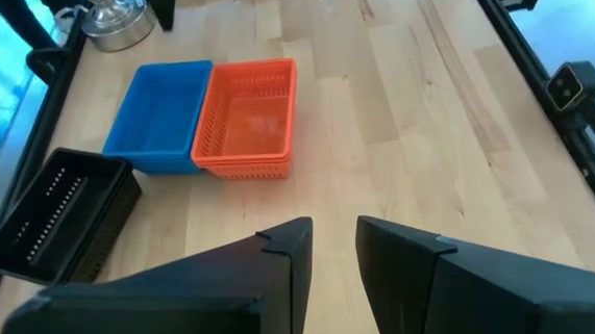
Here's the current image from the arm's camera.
[INFO] front-most of the surface at 76,272, the surface at 527,93: surface at 76,272
[INFO] front-most of the surface at 349,152, the surface at 211,16: surface at 349,152
[INFO] front-most of the surface at 333,82, the surface at 183,202: surface at 183,202
